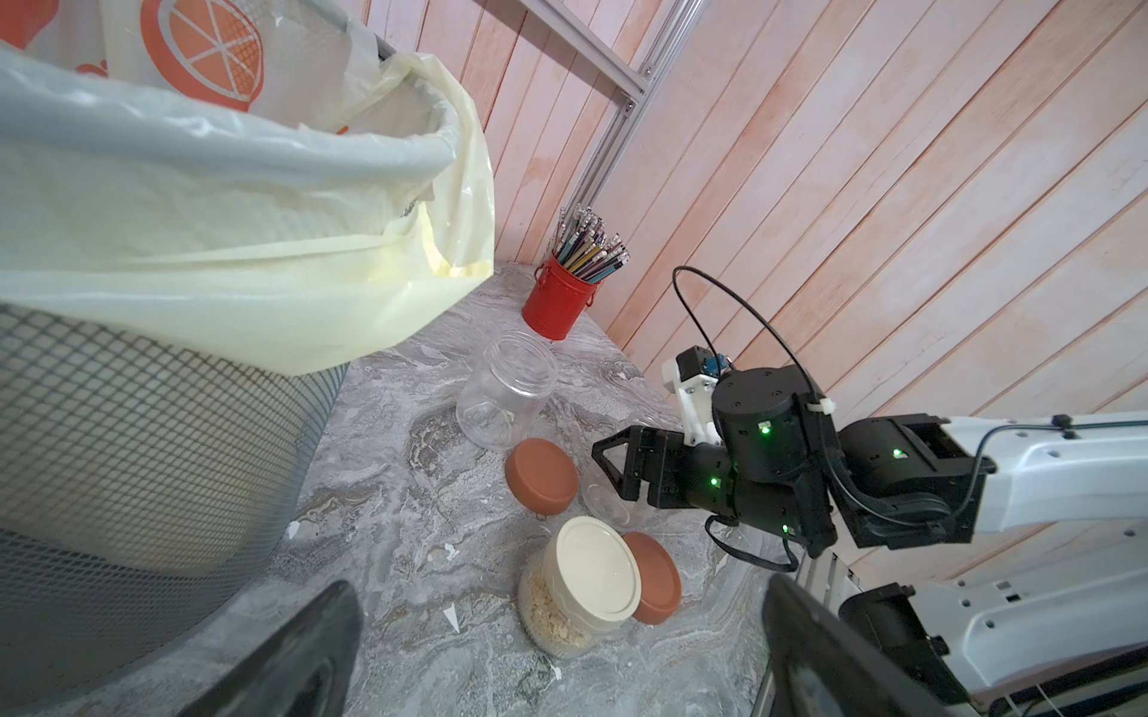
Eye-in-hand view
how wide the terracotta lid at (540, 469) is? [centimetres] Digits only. 7.9
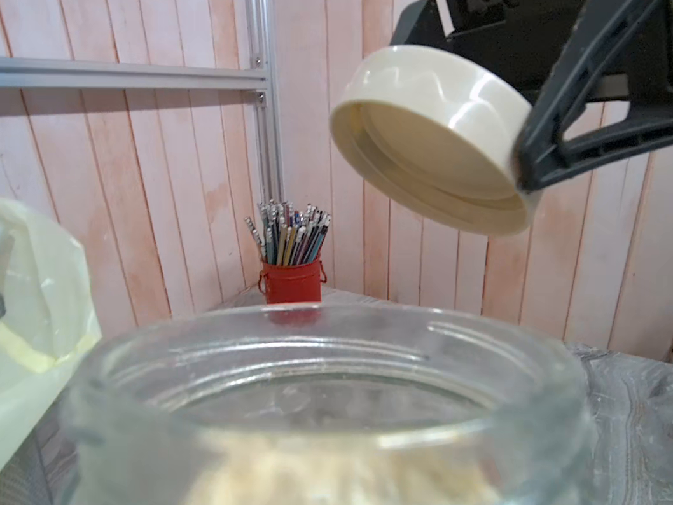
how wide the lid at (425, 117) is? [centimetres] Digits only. 6.4
